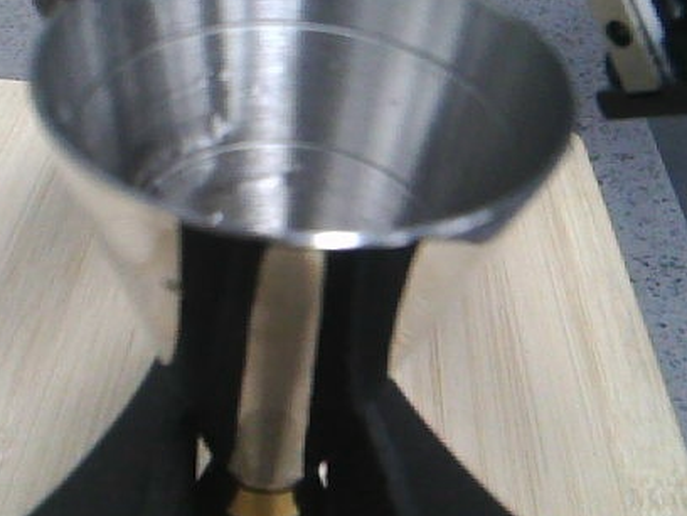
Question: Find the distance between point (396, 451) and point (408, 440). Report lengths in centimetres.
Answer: I'd say 0.3cm.

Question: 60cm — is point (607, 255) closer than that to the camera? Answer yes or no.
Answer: Yes.

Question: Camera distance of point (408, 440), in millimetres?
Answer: Point (408, 440) sits about 93mm away.

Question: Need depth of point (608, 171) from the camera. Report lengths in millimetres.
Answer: Maybe 323mm.

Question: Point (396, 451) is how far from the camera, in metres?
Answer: It's 0.091m away.

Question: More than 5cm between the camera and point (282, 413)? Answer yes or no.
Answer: Yes.

